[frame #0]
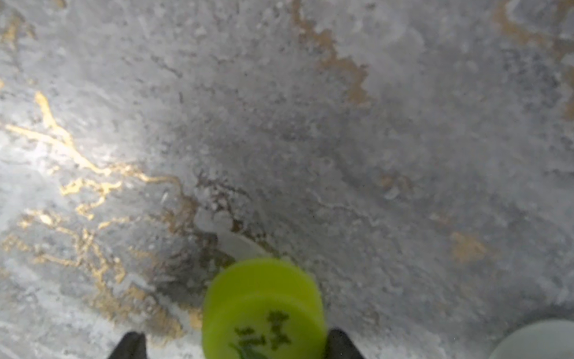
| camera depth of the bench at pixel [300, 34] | 8 cm. |
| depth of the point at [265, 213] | 9 cm. |
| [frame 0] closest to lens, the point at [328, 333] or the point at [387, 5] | The point at [387, 5]. |
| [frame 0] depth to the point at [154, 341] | 11 cm. |
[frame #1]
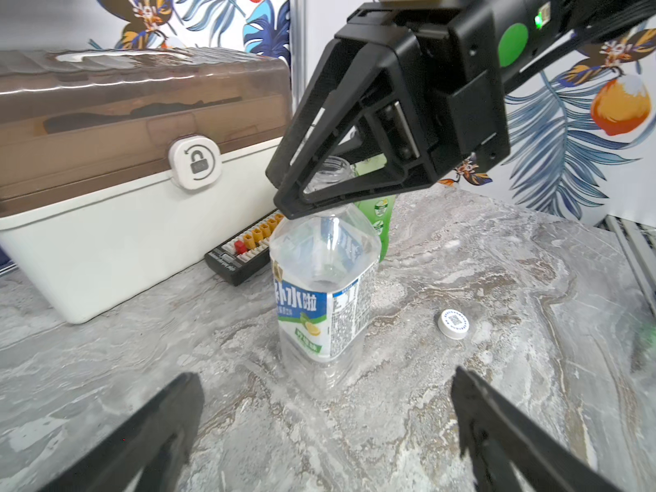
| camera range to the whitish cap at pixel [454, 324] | 31 cm. |
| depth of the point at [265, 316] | 31 cm. |
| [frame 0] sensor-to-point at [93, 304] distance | 10 cm. |
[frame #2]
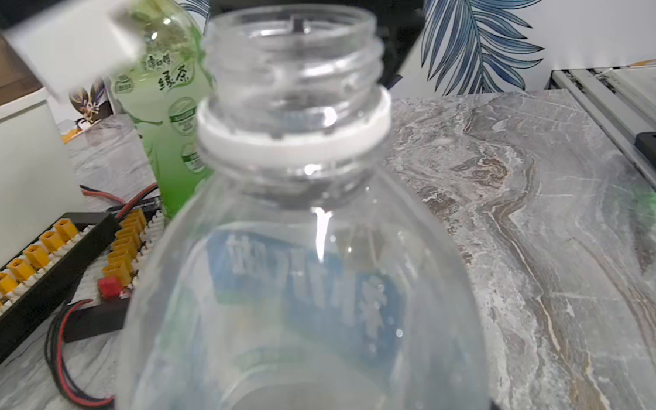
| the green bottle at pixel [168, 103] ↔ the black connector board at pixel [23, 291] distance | 17 cm. |
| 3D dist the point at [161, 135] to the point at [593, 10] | 57 cm. |
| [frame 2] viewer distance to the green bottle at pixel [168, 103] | 24 cm. |
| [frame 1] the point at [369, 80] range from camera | 11 cm. |
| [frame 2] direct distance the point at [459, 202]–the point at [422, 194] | 3 cm. |
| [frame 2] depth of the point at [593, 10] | 51 cm. |
